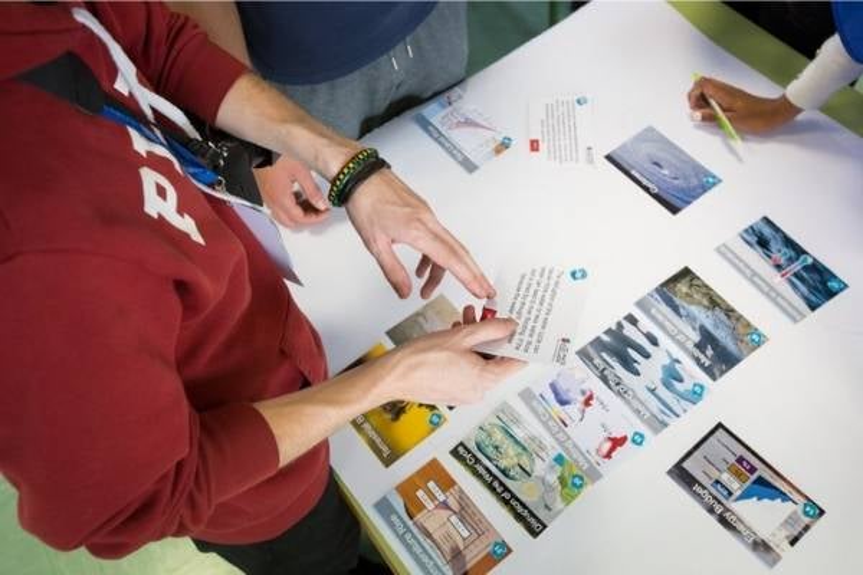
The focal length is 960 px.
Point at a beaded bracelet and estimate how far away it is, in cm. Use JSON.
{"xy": [353, 174], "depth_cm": 100.6}
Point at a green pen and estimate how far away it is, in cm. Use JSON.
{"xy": [721, 117], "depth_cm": 119.0}
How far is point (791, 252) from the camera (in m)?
1.112
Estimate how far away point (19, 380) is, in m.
0.684
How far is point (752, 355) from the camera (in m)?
1.055
